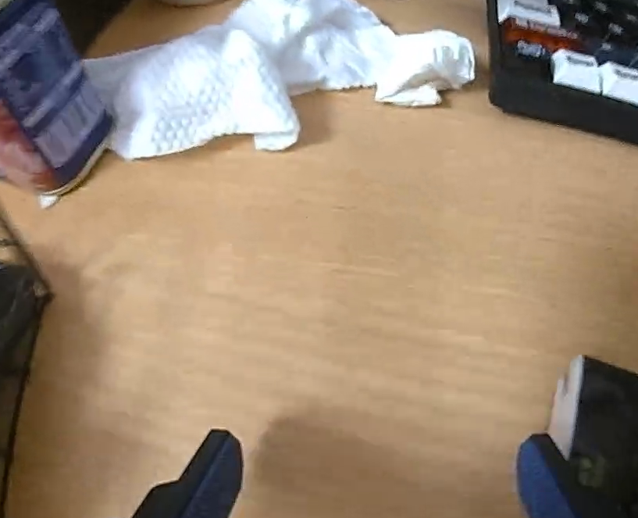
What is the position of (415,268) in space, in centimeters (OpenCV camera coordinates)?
(3.1, 0.3, 15.5)

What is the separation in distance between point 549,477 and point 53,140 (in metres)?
0.196

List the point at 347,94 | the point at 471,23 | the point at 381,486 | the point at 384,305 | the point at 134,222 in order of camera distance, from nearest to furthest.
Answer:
the point at 381,486
the point at 384,305
the point at 134,222
the point at 347,94
the point at 471,23

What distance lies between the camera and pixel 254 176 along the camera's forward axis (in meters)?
0.179

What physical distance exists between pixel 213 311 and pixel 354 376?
1.96 inches

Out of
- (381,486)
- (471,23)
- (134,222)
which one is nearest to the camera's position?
(381,486)

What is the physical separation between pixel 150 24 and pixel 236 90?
0.131 metres

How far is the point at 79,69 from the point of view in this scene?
0.165 m

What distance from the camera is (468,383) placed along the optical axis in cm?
13.4

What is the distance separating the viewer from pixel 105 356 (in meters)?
0.145

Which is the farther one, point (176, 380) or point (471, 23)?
point (471, 23)

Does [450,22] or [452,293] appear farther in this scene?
[450,22]

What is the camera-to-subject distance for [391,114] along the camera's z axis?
193 millimetres

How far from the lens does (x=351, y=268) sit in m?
0.156

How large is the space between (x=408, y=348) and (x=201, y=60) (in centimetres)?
13.3

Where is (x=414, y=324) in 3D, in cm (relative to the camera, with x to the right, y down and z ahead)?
(2.9, 2.0, 14.5)

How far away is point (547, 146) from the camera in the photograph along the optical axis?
7.16 inches

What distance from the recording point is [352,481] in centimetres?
12.2

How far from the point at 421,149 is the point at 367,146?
2.1 centimetres

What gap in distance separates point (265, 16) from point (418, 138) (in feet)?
0.310

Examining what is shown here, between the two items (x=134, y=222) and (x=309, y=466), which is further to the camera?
(x=134, y=222)

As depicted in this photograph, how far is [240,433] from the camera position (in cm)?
13.1

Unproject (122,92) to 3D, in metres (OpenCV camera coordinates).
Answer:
(-0.083, -0.070, 0.181)
